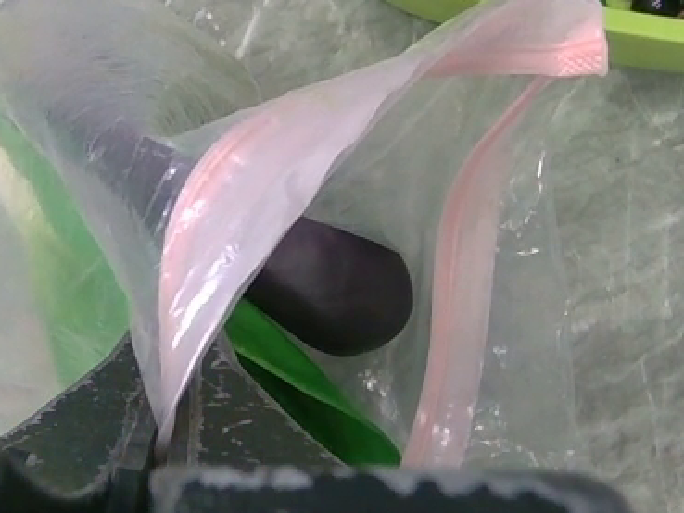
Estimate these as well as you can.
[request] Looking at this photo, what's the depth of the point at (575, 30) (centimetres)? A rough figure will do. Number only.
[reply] 14
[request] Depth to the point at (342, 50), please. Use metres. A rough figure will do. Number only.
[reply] 0.37
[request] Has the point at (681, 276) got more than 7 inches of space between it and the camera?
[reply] yep
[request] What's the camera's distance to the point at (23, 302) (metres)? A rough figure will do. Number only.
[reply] 0.33
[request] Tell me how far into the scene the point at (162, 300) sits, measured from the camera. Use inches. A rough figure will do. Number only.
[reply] 4
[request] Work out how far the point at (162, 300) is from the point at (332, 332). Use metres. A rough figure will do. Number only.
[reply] 0.16
